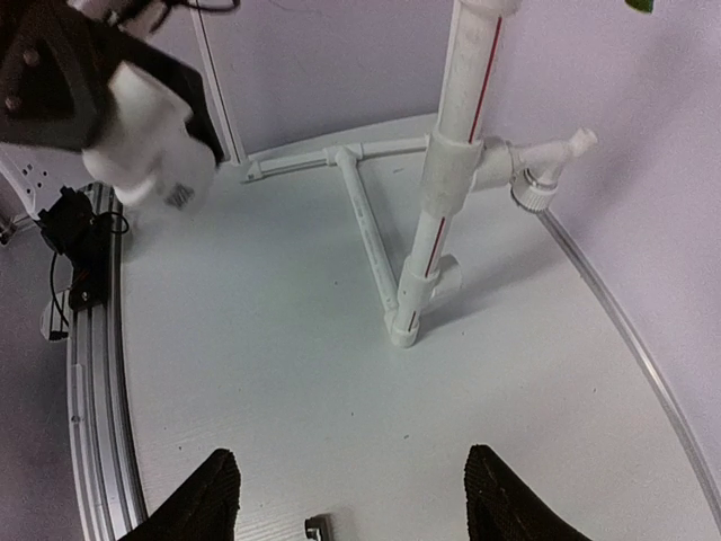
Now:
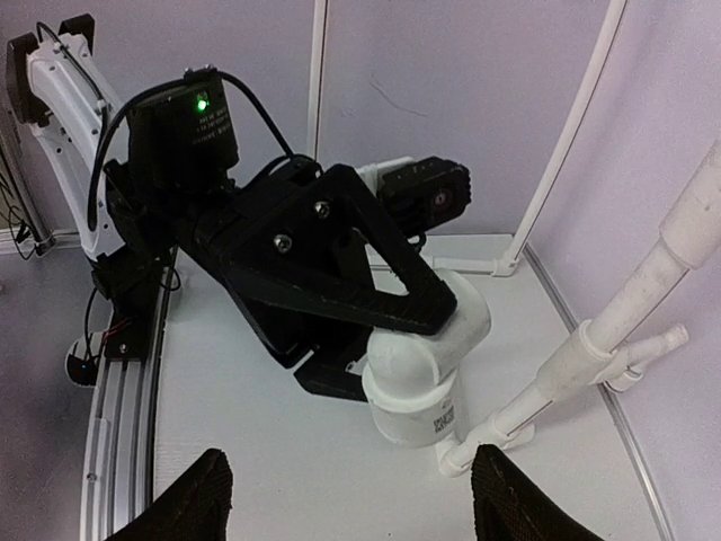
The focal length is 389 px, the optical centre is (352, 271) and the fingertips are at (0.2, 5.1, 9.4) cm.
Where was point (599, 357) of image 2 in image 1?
[457, 148]
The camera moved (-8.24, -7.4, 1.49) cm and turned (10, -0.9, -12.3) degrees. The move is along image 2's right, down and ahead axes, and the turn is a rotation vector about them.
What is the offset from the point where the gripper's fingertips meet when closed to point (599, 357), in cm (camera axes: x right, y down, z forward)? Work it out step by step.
Match in image 1: (457, 148)
Lens distortion: too large to triangulate
Estimated depth ≈ 21.1 cm
Right of the camera ≈ 15.9 cm
Down from the camera ≈ 5.5 cm
From the fingertips = (right, down, depth) - fingertips = (15.9, 5.5, 21.1) - (0.2, 5.1, 9.4) = (15.7, 0.4, 11.7) cm
Between the fingers? no
